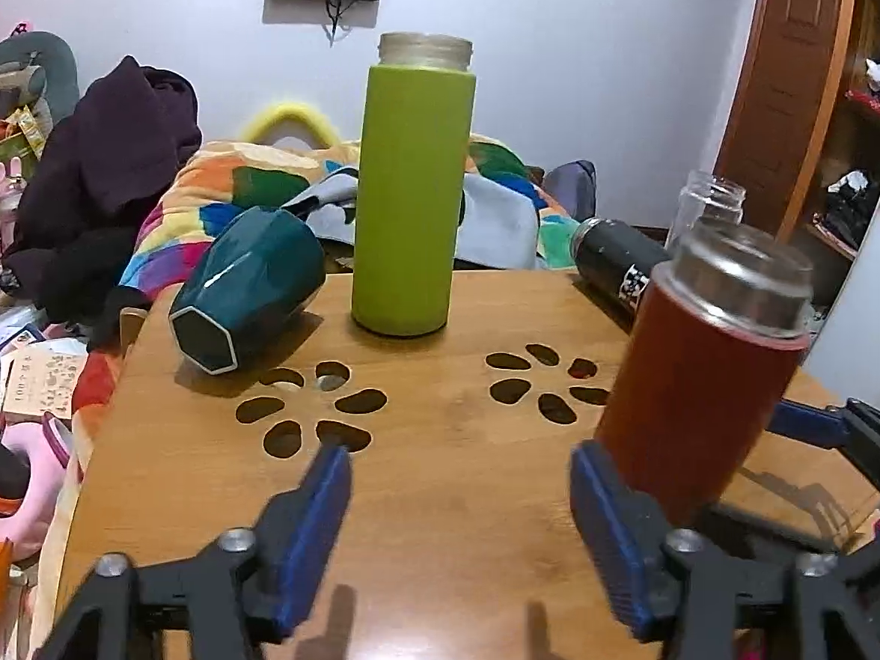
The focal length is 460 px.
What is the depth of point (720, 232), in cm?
12.0
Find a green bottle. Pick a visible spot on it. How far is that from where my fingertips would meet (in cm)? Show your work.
Where the fingertips would meet: pixel (462, 453), depth ≈ 13.1 cm
Green bottle: pixel (418, 84), depth ≈ 21.4 cm
Forward = object depth - fingertip depth = 21.4 - 13.1 = 8.3 cm
Right of the fingertips ≈ -2.3 cm
Down from the fingertips ≈ -16.4 cm
Straight-line distance = √(forward² + right² + down²) = √(8.3² + (-2.3)² + (-16.4)²) = 18.5 cm
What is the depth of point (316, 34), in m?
1.354
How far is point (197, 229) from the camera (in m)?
0.578
